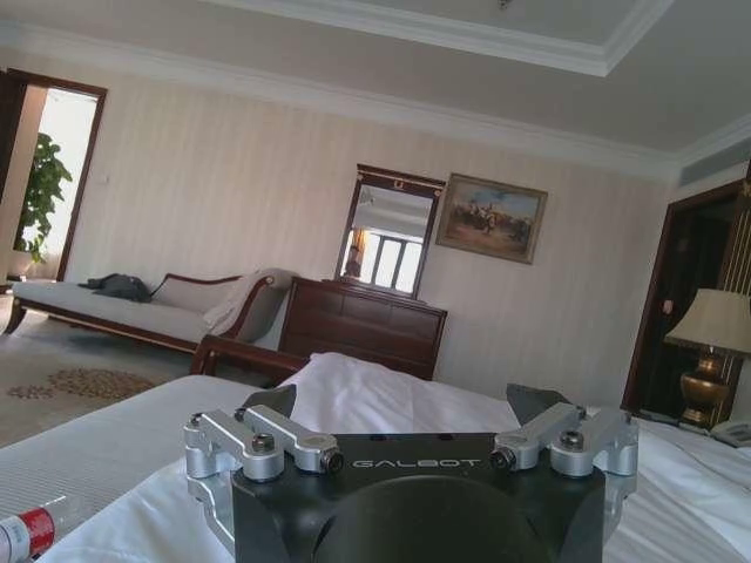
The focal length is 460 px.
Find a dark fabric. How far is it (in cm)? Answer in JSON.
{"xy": [121, 286], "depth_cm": 353.6}
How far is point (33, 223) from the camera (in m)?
4.56
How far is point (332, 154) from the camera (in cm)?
379.1
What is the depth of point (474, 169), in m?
3.71
